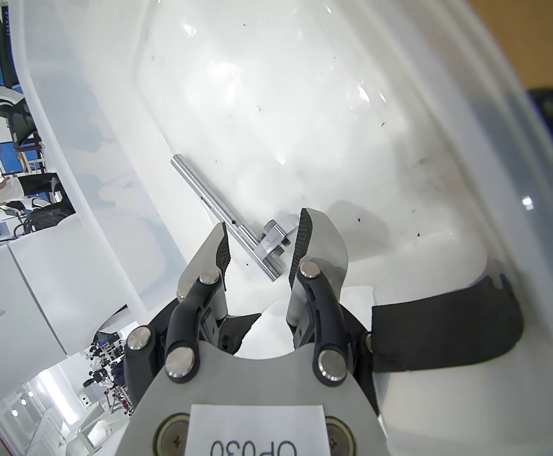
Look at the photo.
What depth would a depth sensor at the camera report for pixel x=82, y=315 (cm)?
31.4 cm
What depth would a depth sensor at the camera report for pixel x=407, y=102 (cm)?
8.6 cm
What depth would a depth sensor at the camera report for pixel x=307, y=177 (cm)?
13.0 cm
